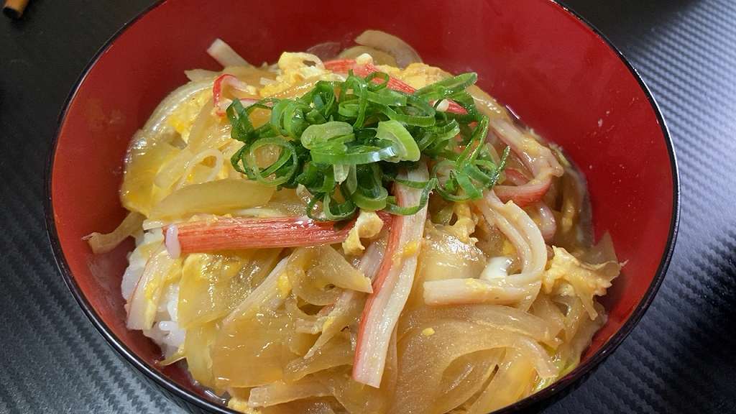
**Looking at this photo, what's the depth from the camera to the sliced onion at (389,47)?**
~22.5 centimetres.

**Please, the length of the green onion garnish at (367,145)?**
~5.5 centimetres.

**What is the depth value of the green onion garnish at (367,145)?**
~16.4 centimetres.

